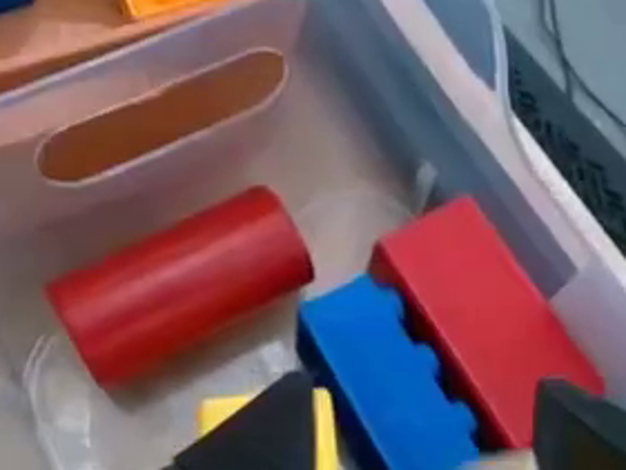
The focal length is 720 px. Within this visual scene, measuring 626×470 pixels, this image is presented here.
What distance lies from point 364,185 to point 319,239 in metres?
0.022

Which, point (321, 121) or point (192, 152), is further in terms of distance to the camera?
point (321, 121)

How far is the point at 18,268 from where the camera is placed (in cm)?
20.9

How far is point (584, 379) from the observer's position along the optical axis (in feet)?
0.532

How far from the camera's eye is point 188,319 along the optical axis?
17.4 centimetres

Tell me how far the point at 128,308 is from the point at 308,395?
3.32 inches

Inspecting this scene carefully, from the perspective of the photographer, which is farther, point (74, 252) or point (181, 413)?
point (74, 252)

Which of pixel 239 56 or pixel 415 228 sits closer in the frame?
pixel 239 56

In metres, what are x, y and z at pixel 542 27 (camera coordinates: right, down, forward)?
(0.417, -0.374, 1.314)

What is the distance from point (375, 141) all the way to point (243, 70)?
5.6 cm

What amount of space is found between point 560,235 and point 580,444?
0.282 feet

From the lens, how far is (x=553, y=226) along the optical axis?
163 millimetres

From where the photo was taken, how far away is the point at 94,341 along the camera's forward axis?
6.63 inches

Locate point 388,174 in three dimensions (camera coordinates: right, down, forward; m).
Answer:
(0.023, -0.017, 0.214)

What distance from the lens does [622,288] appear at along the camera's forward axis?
0.153 m

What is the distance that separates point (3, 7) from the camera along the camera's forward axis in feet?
0.785

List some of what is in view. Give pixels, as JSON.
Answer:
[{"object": "clear container", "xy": [377, 59]}]

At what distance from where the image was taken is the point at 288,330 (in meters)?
0.198
